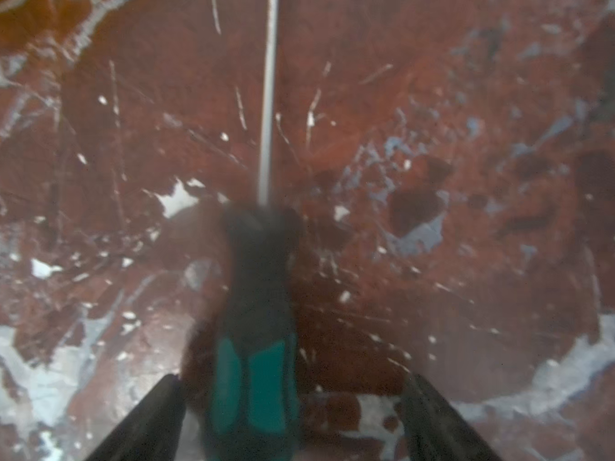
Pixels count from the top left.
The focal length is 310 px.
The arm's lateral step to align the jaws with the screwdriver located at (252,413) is 1 cm left.
